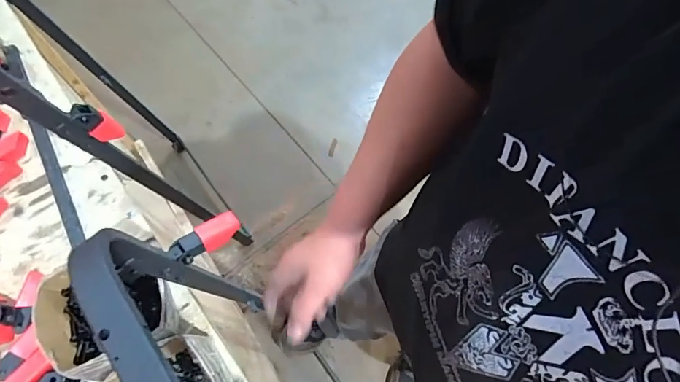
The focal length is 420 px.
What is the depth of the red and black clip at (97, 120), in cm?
63.8
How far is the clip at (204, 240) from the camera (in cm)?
52.4
